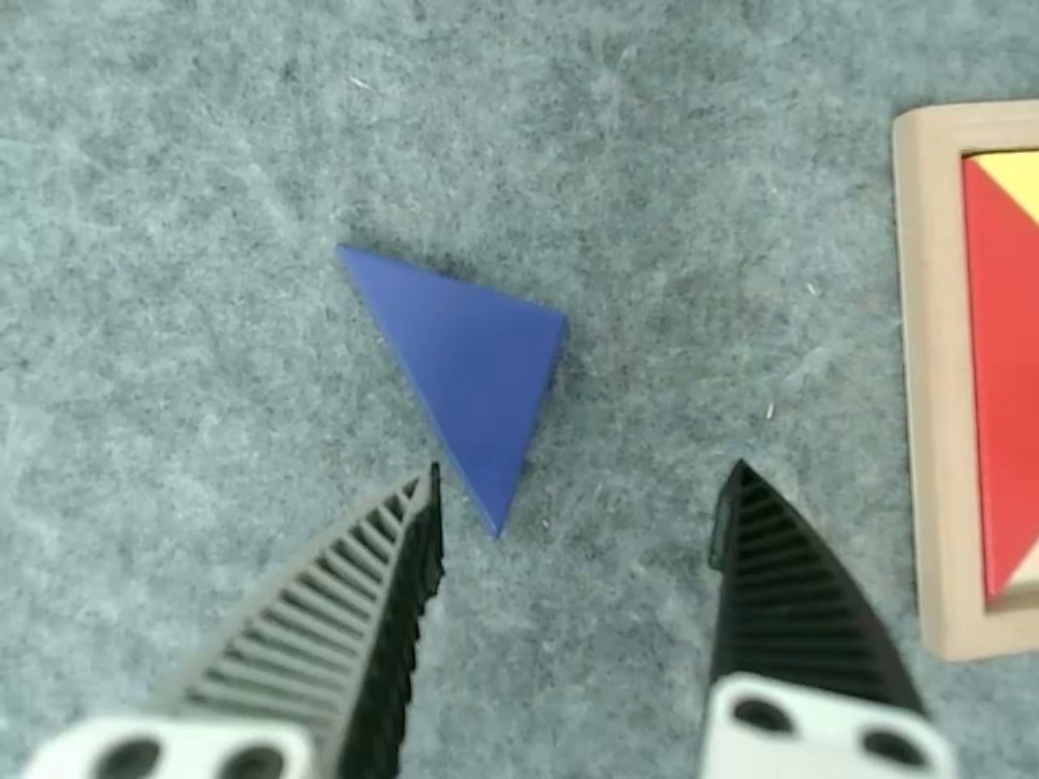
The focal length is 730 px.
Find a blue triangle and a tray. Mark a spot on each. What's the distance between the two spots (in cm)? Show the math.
Blue triangle: pixel (463, 357), depth: about 14.6 cm
Tray: pixel (922, 325), depth: about 16.3 cm
Difference in the image plane: about 10.1 cm
Depth difference = 16.3 - 14.6 = 1.7 cm
Total distance = sqrt(difference in the image plane^2 + depth difference^2) = sqrt(10.1^2 + 1.7^2) = 10.2 cm
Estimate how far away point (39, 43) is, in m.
0.145
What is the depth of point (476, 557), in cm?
15.8
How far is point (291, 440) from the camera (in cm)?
15.2
